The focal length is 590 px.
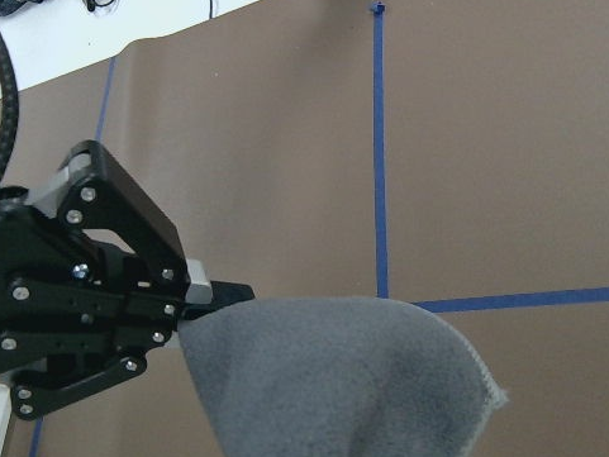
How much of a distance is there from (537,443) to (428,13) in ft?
1.328

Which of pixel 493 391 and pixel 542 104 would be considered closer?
pixel 493 391

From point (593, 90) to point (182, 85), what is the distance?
459 mm

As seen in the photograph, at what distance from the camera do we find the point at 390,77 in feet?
1.909

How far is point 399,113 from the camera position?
0.563 meters

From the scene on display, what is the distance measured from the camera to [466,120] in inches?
20.75

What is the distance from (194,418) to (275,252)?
174mm

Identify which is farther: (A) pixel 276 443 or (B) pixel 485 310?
(B) pixel 485 310

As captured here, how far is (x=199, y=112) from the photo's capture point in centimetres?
69.5

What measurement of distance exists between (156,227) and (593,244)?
0.340 metres

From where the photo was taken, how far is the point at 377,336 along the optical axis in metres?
0.174

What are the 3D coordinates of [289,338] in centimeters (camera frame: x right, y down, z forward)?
(-0.5, 3.4, 18.0)

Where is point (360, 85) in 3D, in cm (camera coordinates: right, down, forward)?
(5.6, -14.5, 59.6)

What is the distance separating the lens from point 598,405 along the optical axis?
0.404 meters

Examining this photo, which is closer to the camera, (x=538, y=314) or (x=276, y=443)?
(x=276, y=443)

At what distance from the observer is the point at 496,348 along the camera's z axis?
17.57 inches

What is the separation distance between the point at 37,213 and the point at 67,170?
21mm

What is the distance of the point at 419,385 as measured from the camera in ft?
0.551

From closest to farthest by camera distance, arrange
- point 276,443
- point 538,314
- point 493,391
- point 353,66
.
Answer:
point 276,443 < point 493,391 < point 538,314 < point 353,66

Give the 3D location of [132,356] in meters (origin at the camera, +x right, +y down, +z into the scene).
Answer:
(-0.074, 0.055, 0.248)

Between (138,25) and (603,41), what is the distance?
754 mm

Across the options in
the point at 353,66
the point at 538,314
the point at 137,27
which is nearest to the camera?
the point at 538,314

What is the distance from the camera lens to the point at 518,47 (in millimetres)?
529
